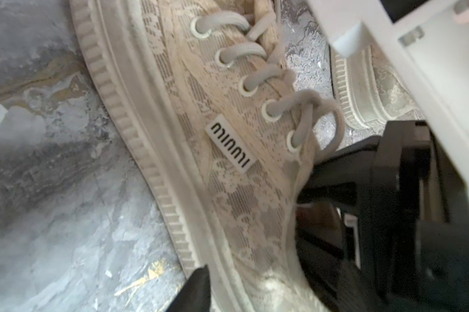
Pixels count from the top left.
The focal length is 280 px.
### How far ahead of the fingertips, in the direction they point, is the shoe @ column 170, row 3?
Roughly 6.8 cm.

### Need depth of the shoelace from the camera.
It's about 12.9 cm away.

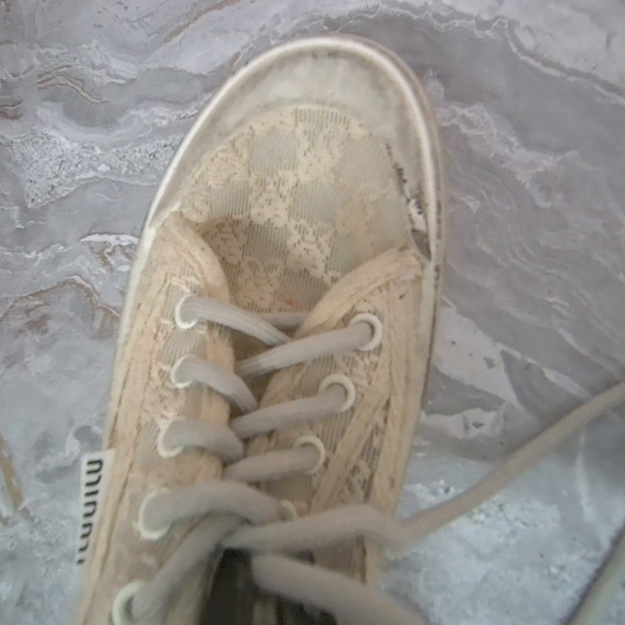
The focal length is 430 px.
### How far ahead of the fingertips, in the direction they point, is the beige laced shoe @ column 278, row 325?
Roughly 3.1 cm.

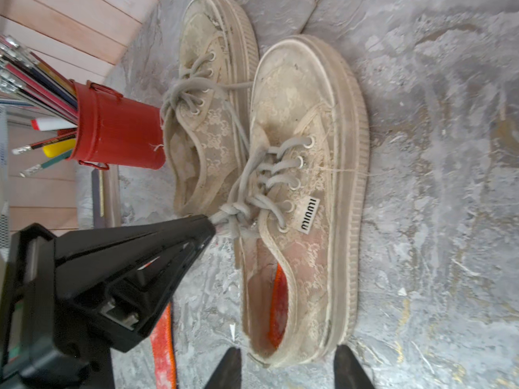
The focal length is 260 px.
### How far ahead of the fingertips, in the direction they point, is the shoe @ column 303, row 177?
Roughly 12.1 cm.

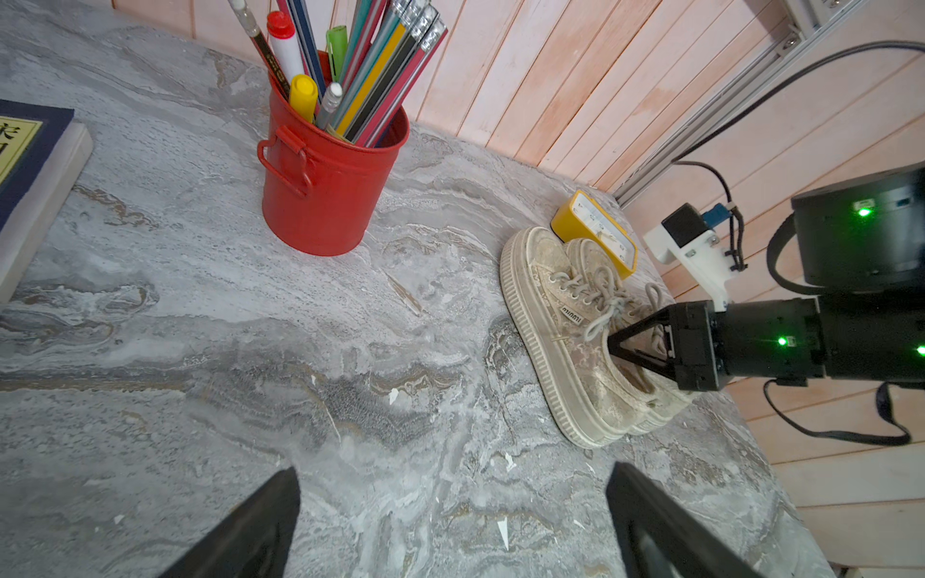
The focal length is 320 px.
### How far ahead of the fingertips, in the direction they point, is the shoe @ column 560, row 314?
Roughly 24.8 cm.

